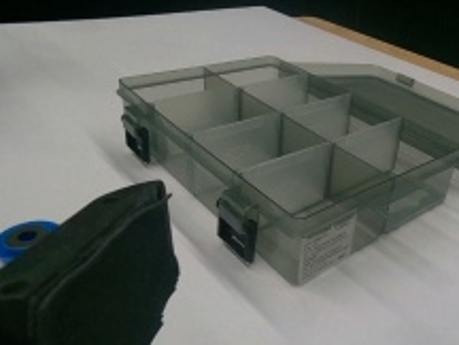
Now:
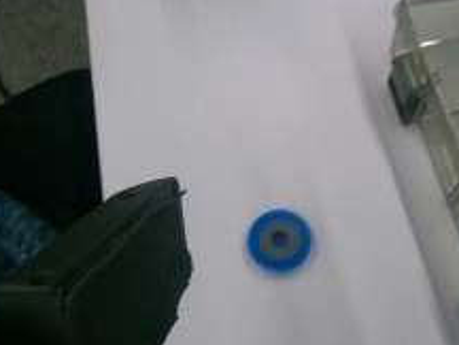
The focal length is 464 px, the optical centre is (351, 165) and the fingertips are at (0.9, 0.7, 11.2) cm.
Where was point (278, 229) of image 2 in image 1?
[26, 230]
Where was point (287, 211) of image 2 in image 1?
[36, 221]
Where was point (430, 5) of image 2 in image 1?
[147, 88]
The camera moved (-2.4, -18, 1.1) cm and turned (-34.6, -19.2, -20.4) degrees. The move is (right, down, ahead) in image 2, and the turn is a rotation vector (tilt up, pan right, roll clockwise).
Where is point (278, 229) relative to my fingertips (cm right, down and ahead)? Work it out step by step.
Match in image 1: (26, 230)
Lens distortion: small
With the camera's turn undone = (26, 230) rotated by (34.6, 19.2, 20.4) degrees = (236, -148)
Shift in y = -148 - 229 = -377 px
Pixels from centre = -148 - 165 = -313 px
Depth = (focal length * move down - pixels from centre * move ahead) / shift = (464 * (-18) - (-313) * 1.1) / (-377) = (-8352 - (-344.3)) / (-377) = -8007.7 / (-377) = 21.2 cm
Right of the camera = (x - centre x) * depth / focal length = (278 - 351) * 21.2 / 464 = -3.3 cm
Down from the camera = (y - centre y) * depth / focal length = (229 - 165) * 21.2 / 464 = 2.9 cm
Offset = (right, down, depth) - fingertips = (-3.3, 2.9, 21.2) - (0.9, 0.7, 11.2) = (-4.2, 2.2, 10.0) cm
Between the fingers? no
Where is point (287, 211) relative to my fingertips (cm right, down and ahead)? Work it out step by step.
Match in image 1: (36, 221)
Lens distortion: small
With the camera's turn undone = (36, 221) rotated by (34.6, 19.2, 20.4) degrees = (245, -156)
Shift in y = -156 - 211 = -367 px
Pixels from centre = -156 - 165 = -321 px
Depth = (focal length * move down - pixels from centre * move ahead) / shift = (464 * (-18) - (-321) * 1.1) / (-367) = (-8352 - (-353.1)) / (-367) = -7998.9 / (-367) = 21.8 cm
Right of the camera = (x - centre x) * depth / focal length = (287 - 351) * 21.8 / 464 = -3.0 cm
Down from the camera = (y - centre y) * depth / focal length = (211 - 165) * 21.8 / 464 = 2.2 cm
Offset = (right, down, depth) - fingertips = (-3.0, 2.2, 21.8) - (0.9, 0.7, 11.2) = (-3.9, 1.5, 10.6) cm
Between the fingers? no
